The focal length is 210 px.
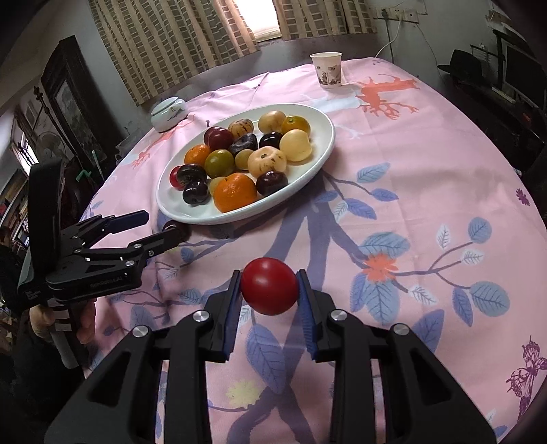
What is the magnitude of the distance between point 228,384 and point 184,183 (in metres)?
0.231

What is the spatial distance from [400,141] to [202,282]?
11.02 inches

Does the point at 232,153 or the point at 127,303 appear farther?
the point at 232,153

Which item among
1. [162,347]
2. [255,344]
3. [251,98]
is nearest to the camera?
[162,347]

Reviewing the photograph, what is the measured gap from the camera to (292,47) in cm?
82.9

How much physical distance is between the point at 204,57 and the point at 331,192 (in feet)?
3.550

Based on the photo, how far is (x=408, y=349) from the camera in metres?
0.051

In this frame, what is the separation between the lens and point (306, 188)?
222 mm

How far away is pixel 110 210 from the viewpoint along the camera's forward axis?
0.369 meters

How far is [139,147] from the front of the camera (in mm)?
576

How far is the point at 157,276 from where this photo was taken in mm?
210

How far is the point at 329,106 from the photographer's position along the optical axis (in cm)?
32.5

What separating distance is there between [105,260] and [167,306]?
0.275 ft

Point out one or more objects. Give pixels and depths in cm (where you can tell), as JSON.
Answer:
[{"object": "plate", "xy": [321, 161], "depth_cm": 19.2}, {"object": "red tomato", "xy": [269, 286], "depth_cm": 10.3}, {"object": "cherry", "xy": [183, 230]}]

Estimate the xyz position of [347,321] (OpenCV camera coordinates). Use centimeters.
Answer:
(3.0, 3.8, 7.2)

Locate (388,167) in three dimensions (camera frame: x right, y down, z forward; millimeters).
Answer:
(129, -61, 198)

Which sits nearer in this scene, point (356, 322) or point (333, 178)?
point (356, 322)

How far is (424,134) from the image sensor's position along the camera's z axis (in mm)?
207
